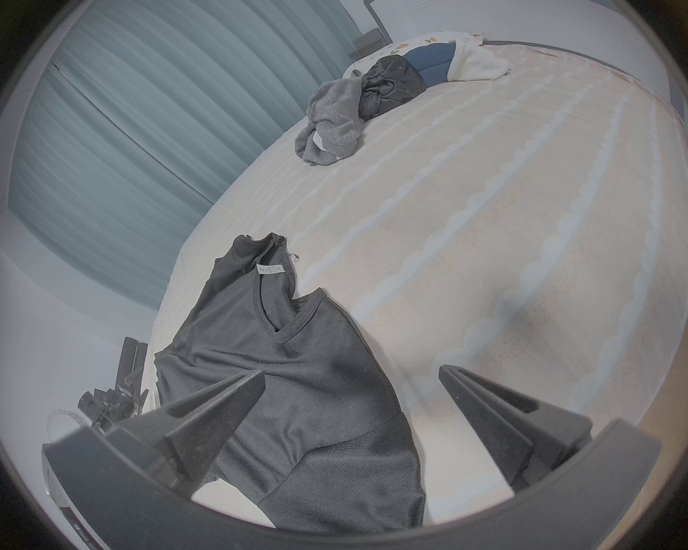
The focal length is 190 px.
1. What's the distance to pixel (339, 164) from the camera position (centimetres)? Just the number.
31.1
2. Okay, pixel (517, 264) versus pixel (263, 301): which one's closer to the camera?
pixel (517, 264)
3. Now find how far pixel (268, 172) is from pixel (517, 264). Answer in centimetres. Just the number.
68.7
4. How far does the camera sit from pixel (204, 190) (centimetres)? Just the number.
122.2
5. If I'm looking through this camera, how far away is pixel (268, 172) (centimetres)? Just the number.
57.3
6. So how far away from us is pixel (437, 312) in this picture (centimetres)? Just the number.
12.6
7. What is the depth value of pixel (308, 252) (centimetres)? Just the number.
23.4
